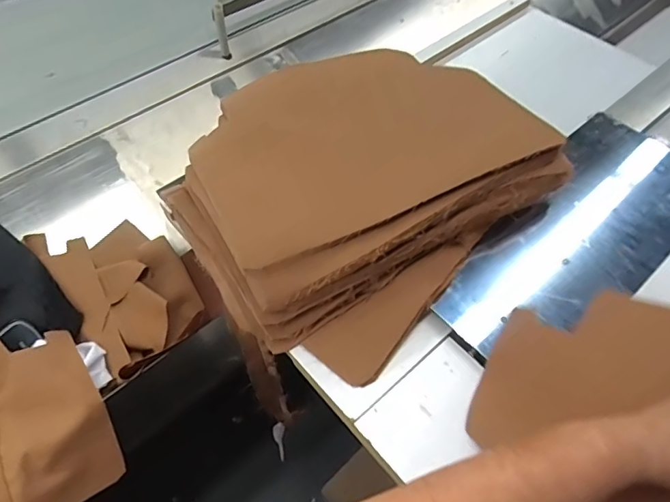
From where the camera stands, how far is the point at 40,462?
1.799 ft

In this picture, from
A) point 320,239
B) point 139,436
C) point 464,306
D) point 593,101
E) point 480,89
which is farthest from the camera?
point 139,436

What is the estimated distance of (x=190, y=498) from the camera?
1223 millimetres

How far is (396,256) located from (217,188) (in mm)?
216

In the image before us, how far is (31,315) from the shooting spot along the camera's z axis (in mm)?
678

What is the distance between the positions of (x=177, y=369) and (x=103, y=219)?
64.2 cm

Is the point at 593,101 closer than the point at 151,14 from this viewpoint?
No

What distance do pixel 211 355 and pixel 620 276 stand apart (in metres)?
1.021

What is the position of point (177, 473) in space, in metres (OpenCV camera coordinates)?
(-0.402, 0.565, 1.232)

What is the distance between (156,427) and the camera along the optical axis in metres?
1.244

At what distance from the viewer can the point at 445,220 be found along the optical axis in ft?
1.791

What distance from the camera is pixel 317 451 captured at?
1.266 metres

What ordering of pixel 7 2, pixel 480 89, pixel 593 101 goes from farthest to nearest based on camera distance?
pixel 593 101, pixel 7 2, pixel 480 89

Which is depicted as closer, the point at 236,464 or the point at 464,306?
the point at 464,306

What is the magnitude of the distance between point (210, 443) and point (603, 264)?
3.498 ft

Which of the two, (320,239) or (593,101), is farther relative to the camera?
(593,101)

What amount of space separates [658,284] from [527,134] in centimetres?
47.1

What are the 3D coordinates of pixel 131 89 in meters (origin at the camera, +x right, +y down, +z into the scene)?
(-0.335, -0.267, 0.797)

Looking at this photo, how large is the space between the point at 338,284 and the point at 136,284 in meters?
0.358

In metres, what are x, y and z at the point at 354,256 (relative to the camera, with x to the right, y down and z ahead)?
(0.021, 0.005, 0.514)

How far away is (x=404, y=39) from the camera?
104.6 cm

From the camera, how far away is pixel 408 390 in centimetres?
52.3

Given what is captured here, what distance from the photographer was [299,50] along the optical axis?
936 millimetres
